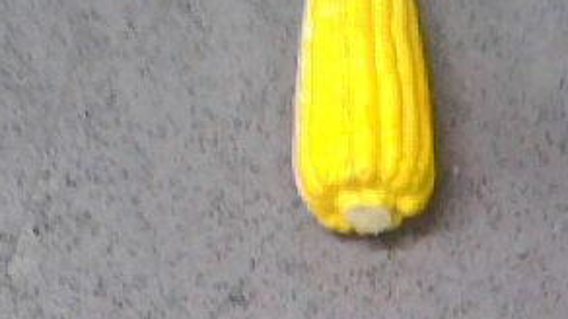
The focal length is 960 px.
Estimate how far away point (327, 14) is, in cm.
37.4
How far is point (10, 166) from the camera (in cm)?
38.0
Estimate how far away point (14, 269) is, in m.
0.349
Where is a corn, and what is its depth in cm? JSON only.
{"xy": [362, 139], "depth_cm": 33.0}
